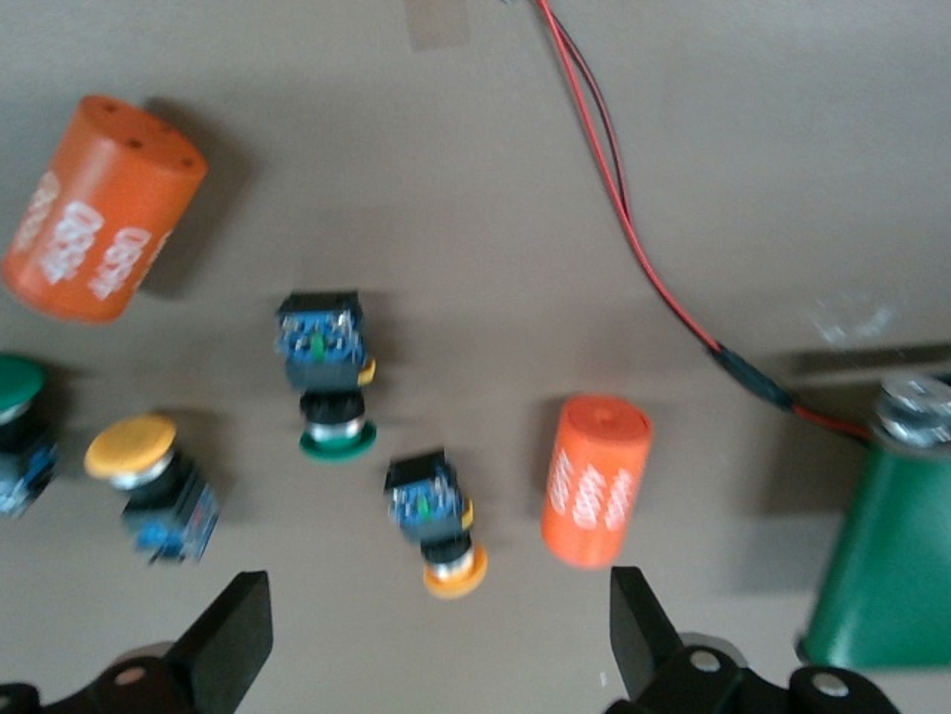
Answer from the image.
### Pushing the yellow button @ (130,446) leftward: does that bring it nearer the image centre?
No

### Moving sideways at a steady speed, the yellow button @ (130,446) would exit the picture quickest by heading which way, left or right?
Left

### Scanning the photo from top to bottom, do you reach the yellow button @ (130,446) after the orange cylinder @ (116,186)?
Yes

### Reading the photo row by row from the top, which of the orange cylinder @ (116,186) or the yellow button @ (130,446) would you reach first?
The orange cylinder

